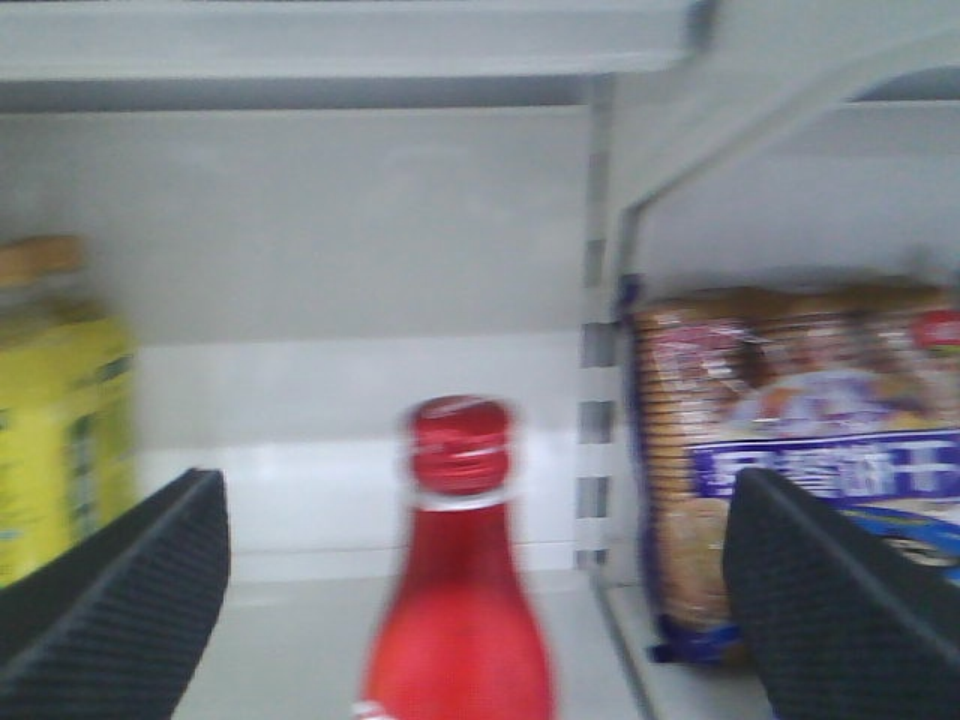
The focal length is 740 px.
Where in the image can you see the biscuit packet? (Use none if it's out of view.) (x=794, y=452)
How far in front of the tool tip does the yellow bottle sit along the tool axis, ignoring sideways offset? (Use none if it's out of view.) 198 millimeters.
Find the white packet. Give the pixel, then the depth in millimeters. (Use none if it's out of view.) none
